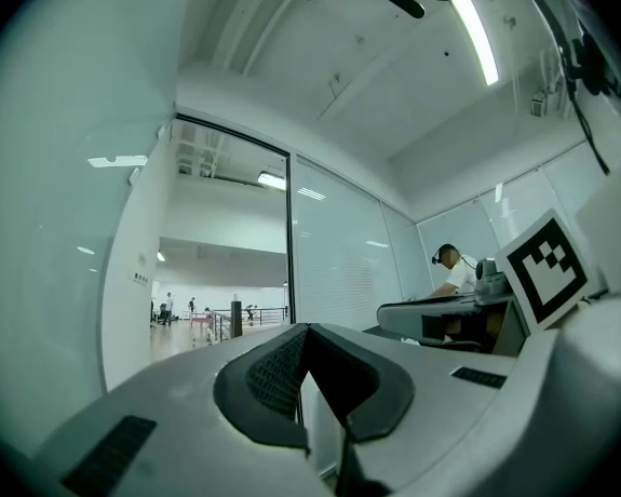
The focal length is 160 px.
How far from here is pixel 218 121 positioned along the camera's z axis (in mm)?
856

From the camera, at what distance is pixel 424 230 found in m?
2.592

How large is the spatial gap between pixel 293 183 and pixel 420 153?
2.965m

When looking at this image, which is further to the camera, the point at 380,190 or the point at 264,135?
the point at 380,190

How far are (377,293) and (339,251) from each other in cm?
53.1

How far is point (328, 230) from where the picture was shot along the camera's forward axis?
1.167 metres

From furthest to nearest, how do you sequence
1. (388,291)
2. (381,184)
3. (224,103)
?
(381,184) > (388,291) > (224,103)

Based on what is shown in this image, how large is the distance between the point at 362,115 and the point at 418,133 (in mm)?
1210

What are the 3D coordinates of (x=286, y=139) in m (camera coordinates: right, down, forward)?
(-0.191, -0.901, 1.192)

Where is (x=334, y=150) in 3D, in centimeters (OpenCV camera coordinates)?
(26.1, -104.3, 157.9)

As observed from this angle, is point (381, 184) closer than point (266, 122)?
No

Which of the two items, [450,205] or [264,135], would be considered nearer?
[264,135]

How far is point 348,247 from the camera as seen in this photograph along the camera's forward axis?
1.244m

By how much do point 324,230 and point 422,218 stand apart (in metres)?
2.441

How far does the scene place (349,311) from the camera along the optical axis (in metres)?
1.078

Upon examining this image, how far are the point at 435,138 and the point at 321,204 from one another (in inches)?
117.43

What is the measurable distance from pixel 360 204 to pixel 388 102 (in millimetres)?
1918

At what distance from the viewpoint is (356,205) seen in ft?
4.902

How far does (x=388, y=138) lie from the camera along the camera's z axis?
8.145 ft

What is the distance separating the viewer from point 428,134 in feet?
7.669

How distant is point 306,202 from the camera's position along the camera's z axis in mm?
1108

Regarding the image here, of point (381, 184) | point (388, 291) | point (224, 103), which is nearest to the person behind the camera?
point (224, 103)

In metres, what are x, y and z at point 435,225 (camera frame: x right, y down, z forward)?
(2.178, -0.392, 2.450)
